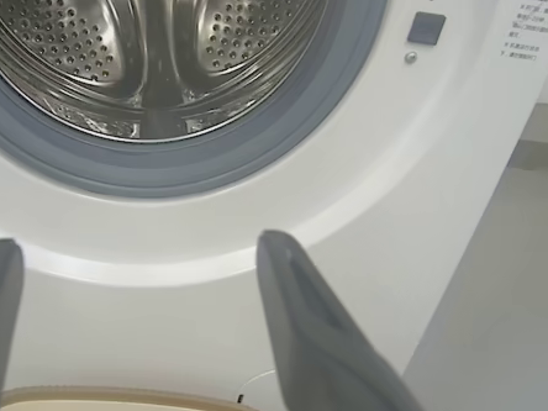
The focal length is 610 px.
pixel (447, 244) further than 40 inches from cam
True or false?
False
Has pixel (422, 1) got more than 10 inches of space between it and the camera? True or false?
True
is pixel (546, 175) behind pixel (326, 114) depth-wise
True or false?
True
